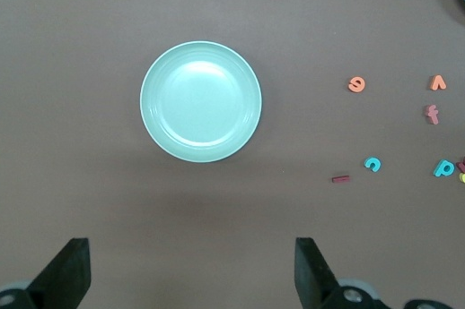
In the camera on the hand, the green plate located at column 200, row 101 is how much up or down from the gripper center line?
5 cm up
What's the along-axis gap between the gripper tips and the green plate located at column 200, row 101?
42 cm
